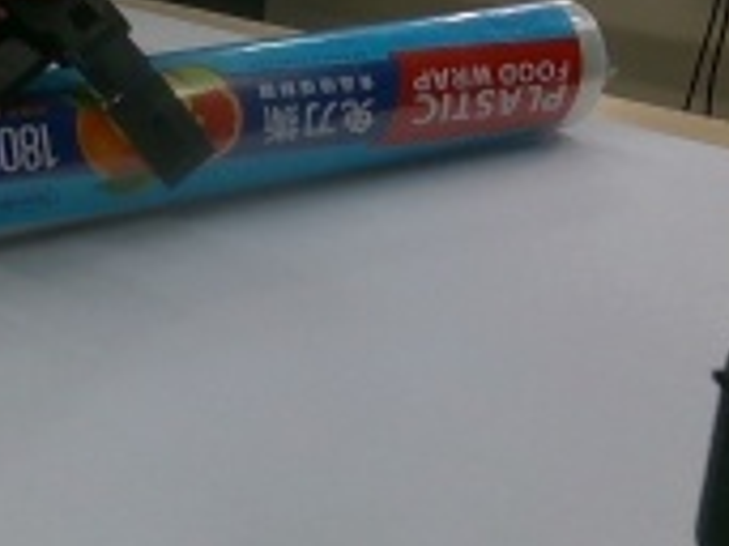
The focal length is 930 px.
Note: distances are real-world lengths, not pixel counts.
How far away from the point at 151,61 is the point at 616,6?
140.9 centimetres

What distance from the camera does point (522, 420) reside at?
0.265 m

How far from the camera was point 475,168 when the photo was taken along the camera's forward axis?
0.425m

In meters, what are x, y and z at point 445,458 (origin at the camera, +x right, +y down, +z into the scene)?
(0.020, 0.048, 0.247)

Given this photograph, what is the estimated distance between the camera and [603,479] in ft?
0.804

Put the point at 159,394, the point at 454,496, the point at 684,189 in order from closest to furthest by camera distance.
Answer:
the point at 454,496 → the point at 159,394 → the point at 684,189

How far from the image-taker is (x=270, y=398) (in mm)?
263

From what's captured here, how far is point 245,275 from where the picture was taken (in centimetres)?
32.6

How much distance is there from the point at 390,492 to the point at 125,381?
0.084 metres

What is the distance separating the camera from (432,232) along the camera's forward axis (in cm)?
36.5

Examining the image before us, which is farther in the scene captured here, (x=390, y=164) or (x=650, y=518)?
(x=390, y=164)

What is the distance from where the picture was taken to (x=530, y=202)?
394 mm

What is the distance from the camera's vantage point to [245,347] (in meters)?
0.284

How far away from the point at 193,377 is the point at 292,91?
139 mm

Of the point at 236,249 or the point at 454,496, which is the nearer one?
the point at 454,496

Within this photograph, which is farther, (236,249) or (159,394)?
(236,249)

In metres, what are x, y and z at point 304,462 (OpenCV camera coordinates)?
(-0.016, 0.049, 0.240)

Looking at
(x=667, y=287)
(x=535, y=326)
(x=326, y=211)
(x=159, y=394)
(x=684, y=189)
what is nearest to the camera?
(x=159, y=394)

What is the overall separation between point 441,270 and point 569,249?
0.052 meters

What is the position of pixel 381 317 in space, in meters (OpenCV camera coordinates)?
(0.004, 0.015, 0.306)

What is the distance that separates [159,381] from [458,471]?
8.8 centimetres

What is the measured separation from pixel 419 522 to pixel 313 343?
8.1 centimetres

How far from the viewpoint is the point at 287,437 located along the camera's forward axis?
24.9 cm
